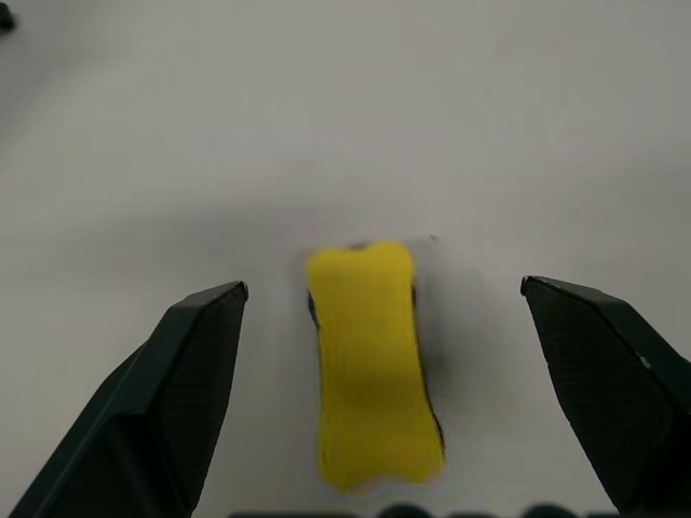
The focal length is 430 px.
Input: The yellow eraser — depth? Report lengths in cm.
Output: about 12.0 centimeters
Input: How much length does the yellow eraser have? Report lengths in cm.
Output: about 6.6 centimeters
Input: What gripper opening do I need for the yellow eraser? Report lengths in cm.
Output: about 2.8 centimeters
